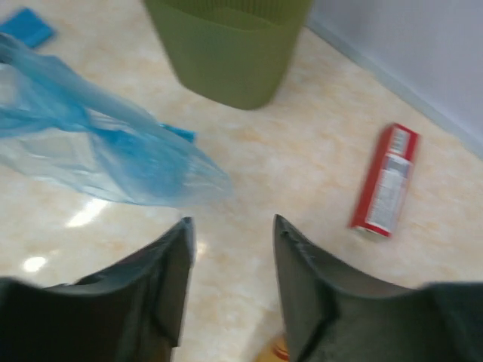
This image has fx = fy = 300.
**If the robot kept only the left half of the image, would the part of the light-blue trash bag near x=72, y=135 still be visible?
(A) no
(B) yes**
B

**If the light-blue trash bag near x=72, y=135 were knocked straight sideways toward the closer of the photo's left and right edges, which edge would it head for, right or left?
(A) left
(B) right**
A

